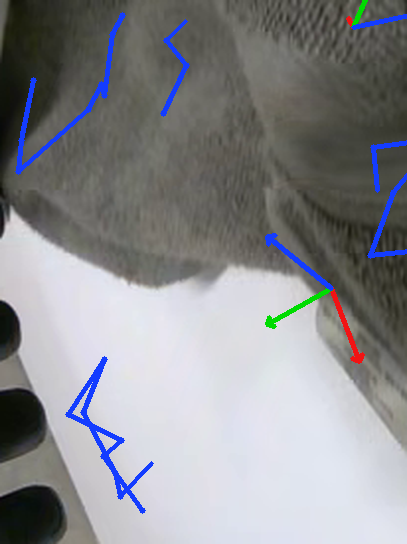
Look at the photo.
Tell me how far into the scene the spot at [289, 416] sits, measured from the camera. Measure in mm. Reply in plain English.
Roughly 352 millimeters.

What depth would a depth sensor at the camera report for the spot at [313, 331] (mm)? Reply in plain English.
Maybe 314 millimeters.

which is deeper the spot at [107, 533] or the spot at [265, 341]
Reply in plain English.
The spot at [107, 533] lies farther out.

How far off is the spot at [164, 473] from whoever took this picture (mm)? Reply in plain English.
Around 522 millimeters.

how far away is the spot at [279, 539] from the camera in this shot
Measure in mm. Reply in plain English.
That's 399 millimeters.

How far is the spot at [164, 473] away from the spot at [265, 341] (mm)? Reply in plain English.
Best guess: 205 millimeters.

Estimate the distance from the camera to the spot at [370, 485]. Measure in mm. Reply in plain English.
The camera is 312 millimeters from the spot at [370, 485].

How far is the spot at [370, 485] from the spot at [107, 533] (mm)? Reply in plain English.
Somewhere around 438 millimeters.

